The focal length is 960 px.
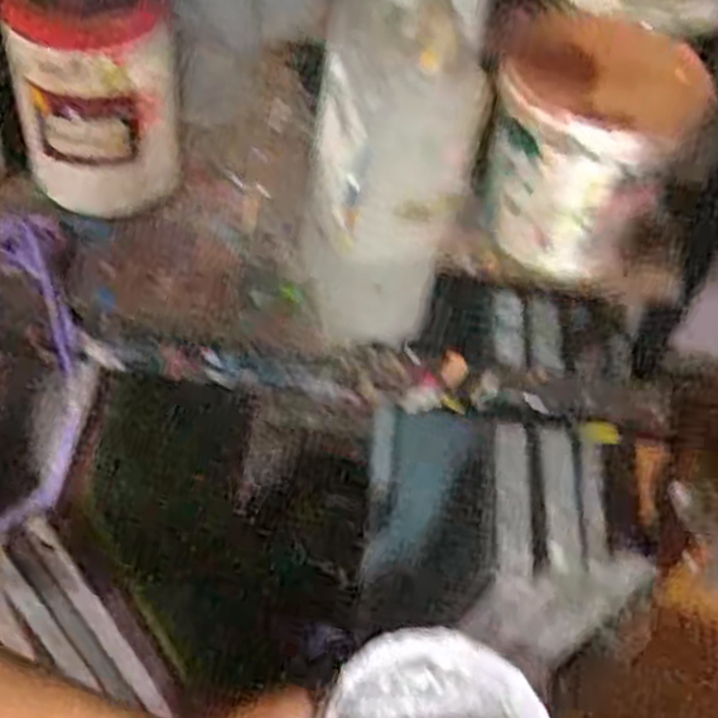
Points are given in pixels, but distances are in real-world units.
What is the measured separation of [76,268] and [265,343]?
0.139 metres

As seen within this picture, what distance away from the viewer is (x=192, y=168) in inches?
27.54

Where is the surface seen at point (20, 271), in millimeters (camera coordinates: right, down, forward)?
(-219, -56, 616)

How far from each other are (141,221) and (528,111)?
0.264m

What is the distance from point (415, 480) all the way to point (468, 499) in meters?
0.053

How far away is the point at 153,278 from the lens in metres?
0.652

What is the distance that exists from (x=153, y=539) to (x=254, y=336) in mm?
428

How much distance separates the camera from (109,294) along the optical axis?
25.15 inches

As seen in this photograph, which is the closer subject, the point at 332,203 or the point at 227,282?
the point at 332,203

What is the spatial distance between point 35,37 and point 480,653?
16.94 inches

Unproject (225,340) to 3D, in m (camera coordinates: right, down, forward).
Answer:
(-0.088, -0.012, 0.630)

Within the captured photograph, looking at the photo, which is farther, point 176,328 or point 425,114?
point 176,328

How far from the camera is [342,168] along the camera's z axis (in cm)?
52.7

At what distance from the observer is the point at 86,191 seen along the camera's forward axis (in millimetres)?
651

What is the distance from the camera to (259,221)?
26.96 inches

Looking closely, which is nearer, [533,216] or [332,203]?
[332,203]

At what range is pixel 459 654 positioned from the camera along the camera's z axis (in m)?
0.421

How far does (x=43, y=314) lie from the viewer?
625mm

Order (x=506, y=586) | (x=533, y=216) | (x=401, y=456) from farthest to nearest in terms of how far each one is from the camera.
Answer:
(x=401, y=456)
(x=506, y=586)
(x=533, y=216)

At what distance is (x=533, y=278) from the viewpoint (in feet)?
2.282

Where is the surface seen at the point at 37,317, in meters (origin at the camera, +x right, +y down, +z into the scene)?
(-0.213, -0.028, 0.627)

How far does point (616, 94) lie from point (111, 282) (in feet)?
1.234

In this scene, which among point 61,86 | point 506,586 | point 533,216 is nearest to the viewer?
point 61,86
